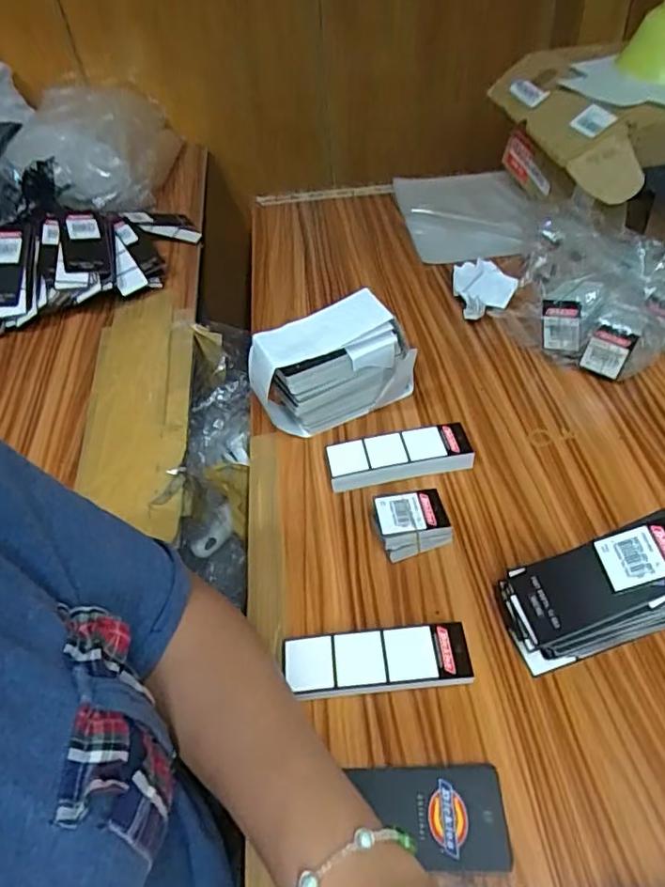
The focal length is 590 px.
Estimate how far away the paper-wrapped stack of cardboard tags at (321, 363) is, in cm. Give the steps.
Edges: (255, 397), (402, 333)
Actual size ≈ 14.4 cm
Apparent size = sqrt((402 - 255)^2 + (397 - 333)^2) = 160 px
Distance from the camera = focal length * actual size / apparent size = 590 * 14.4 / 160 = 53.1 cm
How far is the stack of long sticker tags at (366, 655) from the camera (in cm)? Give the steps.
Edges: (283, 670), (468, 652)
Actual size ≈ 12.2 cm
Apparent size = sqrt((468 - 283)^2 + (670 - 652)^2) = 186 px
Distance from the camera = focal length * actual size / apparent size = 590 * 12.2 / 186 = 38.7 cm
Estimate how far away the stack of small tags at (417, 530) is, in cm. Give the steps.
Edges: (377, 532), (444, 508)
Actual size ≈ 5.4 cm
Apparent size = sqrt((444 - 377)^2 + (532 - 508)^2) = 71 px
Distance from the camera = focal length * actual size / apparent size = 590 * 5.4 / 71 = 44.9 cm
